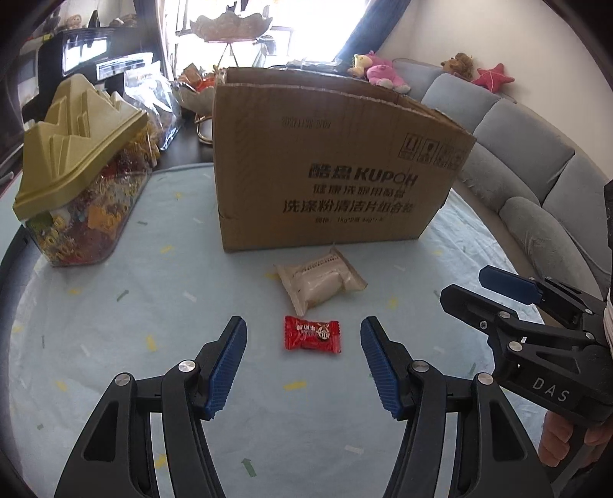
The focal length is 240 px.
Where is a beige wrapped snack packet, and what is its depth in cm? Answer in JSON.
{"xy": [320, 282], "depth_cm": 18.0}
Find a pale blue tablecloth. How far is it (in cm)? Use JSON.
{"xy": [115, 326], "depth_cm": 14.6}
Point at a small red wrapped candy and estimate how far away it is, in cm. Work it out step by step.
Position in the image: (312, 336)
Edges: (311, 350), (313, 321)
Apparent size = √((313 - 311)² + (350 - 321)²) = 29 px
Real size ≈ 2.1 cm
Distance = focal length × real size / apparent size = 240 × 2.1 / 29 = 17.4 cm
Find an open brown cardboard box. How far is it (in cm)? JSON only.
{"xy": [326, 161], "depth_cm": 15.8}
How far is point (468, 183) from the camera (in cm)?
77.7
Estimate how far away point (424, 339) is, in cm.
18.4
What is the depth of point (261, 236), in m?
0.207
